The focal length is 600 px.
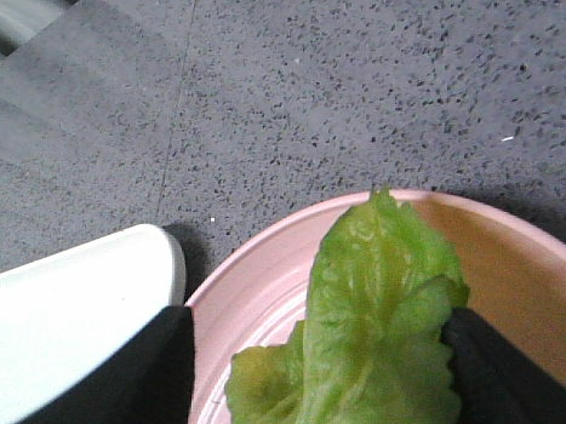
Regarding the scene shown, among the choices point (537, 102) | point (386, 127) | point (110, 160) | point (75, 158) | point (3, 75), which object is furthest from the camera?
point (3, 75)

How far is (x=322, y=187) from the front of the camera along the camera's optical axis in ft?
0.810

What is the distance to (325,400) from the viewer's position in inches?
4.50

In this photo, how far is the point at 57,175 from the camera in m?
0.439

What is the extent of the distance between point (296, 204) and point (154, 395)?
16.4cm

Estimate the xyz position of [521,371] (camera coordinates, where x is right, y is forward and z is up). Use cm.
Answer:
(3.6, 9.0, -2.4)

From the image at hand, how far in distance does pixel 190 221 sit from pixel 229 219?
30mm

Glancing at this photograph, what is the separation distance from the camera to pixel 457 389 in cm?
10.6

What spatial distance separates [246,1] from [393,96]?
0.154 meters

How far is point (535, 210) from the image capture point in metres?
0.177

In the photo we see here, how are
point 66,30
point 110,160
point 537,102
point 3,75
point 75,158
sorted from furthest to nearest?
point 3,75 > point 66,30 > point 75,158 > point 110,160 > point 537,102

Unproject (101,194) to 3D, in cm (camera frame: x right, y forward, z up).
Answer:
(-11.2, 38.1, 1.1)

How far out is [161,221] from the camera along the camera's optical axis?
0.319 meters

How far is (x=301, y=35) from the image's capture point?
0.995 feet

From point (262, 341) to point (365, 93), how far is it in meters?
0.112

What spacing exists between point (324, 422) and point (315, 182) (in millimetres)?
148

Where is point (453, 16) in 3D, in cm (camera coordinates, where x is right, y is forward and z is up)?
(6.8, 23.5, 7.8)

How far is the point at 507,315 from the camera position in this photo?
158 millimetres

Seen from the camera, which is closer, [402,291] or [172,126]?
[402,291]

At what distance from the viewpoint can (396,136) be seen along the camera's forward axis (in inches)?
9.07

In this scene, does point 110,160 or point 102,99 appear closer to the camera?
point 110,160
